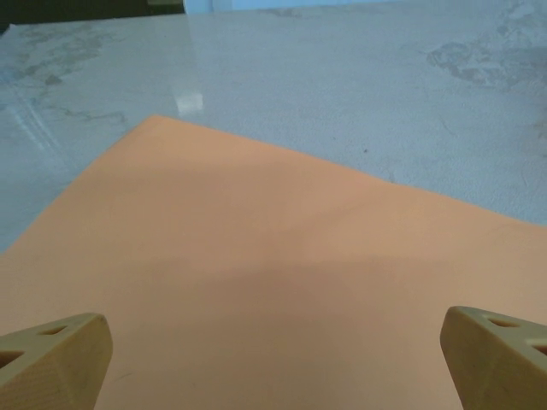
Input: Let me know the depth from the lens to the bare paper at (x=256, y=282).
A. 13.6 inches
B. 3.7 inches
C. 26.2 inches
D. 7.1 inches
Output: D
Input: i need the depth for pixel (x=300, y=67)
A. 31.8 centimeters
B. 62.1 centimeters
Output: A
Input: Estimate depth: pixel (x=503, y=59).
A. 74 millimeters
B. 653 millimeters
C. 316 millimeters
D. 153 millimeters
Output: C
